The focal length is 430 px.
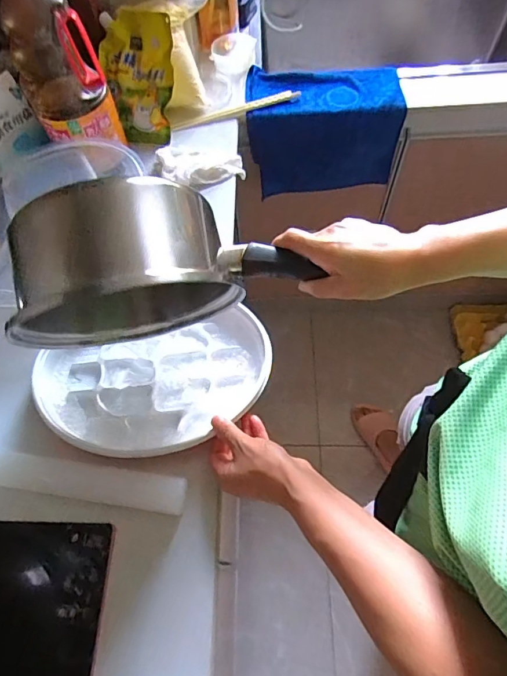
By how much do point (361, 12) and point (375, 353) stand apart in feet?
2.96

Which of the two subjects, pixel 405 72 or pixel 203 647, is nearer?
pixel 203 647

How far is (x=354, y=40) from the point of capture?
41.88 inches

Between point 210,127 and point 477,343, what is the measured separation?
3.423ft

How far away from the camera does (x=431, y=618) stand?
292 mm

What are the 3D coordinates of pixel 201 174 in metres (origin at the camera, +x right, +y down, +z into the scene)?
(-0.083, -0.262, 0.675)

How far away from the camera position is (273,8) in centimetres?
98.0

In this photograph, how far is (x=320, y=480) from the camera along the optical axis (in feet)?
1.28

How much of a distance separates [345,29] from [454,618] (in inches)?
47.37

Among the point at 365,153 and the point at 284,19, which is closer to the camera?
the point at 365,153

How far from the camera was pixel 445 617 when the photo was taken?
0.29 meters

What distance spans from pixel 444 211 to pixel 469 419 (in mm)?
844

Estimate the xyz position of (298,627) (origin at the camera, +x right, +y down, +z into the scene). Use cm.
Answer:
(10.8, 69.6, 106.9)

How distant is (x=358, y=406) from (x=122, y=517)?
0.99m

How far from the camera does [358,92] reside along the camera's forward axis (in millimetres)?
773

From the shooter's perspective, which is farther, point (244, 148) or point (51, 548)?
point (244, 148)

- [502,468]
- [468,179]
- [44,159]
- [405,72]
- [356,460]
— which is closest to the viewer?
[502,468]

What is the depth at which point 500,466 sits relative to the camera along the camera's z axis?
0.28 m

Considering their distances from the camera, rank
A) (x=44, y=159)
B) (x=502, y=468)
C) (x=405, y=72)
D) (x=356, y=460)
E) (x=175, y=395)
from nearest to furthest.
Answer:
(x=502, y=468)
(x=175, y=395)
(x=44, y=159)
(x=405, y=72)
(x=356, y=460)

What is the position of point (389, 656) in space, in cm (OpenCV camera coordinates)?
(9.0, 21.1, 29.6)

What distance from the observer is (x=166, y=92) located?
694mm

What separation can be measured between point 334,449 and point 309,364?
26.0 cm

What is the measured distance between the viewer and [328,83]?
2.570 ft
